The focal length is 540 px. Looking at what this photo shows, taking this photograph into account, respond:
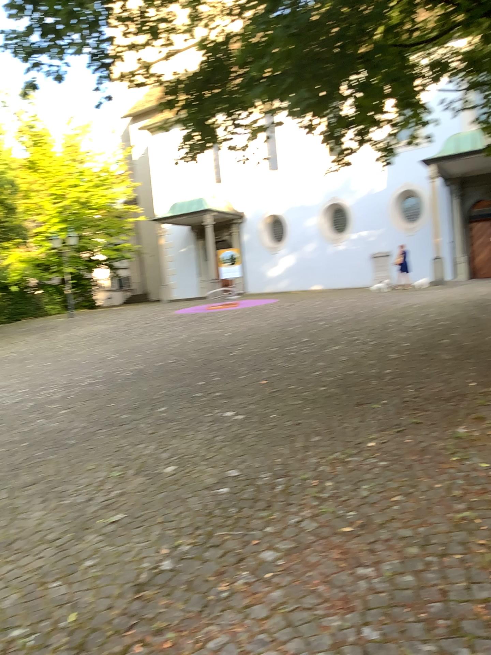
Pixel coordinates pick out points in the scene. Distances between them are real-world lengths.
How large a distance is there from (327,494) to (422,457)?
756mm

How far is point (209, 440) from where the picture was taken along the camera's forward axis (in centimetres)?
448

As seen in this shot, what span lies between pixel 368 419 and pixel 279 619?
8.62 ft

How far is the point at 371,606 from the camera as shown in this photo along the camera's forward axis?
81.6 inches

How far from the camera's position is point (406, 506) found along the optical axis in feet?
9.27

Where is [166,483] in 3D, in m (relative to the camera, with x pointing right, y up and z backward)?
(-0.52, -1.09, -3.62)

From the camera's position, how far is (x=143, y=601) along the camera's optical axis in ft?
7.56

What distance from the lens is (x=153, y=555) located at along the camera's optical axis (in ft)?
8.78

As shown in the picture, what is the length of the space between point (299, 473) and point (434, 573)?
1.35 meters

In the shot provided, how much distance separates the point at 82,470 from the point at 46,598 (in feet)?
5.64

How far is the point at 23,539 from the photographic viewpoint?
3.09m

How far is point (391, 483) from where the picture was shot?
3141mm

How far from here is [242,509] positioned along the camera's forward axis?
307cm

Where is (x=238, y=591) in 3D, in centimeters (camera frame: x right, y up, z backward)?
(-3, -114, -229)

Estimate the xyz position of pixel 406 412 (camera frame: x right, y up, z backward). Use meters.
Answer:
(1.37, -0.78, -4.61)

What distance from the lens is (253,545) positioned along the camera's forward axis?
265 cm
